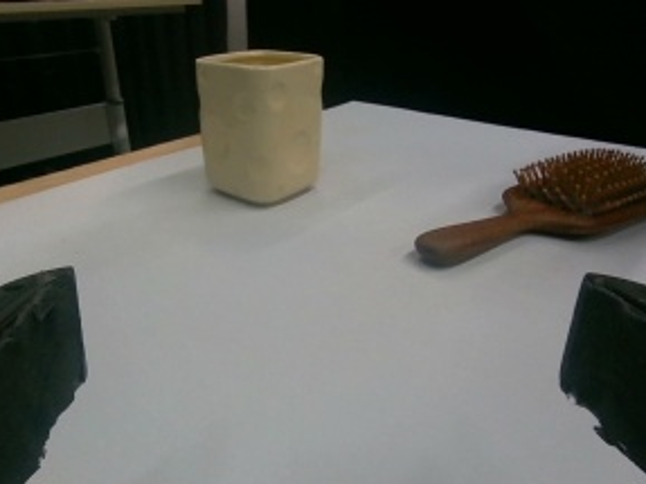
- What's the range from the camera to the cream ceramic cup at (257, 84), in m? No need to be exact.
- In camera coordinates, the cream ceramic cup at (257, 84) has a depth of 0.35 m.
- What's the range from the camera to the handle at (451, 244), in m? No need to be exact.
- In camera coordinates, the handle at (451, 244) has a depth of 0.31 m.
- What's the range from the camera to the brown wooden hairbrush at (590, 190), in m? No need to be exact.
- In camera coordinates, the brown wooden hairbrush at (590, 190) has a depth of 0.37 m.
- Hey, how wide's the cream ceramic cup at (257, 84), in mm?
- From the image, the width of the cream ceramic cup at (257, 84) is estimated at 98 mm.
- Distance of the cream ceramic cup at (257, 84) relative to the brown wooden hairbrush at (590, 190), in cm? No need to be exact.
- The direct distance between the brown wooden hairbrush at (590, 190) and the cream ceramic cup at (257, 84) works out to 26 cm.
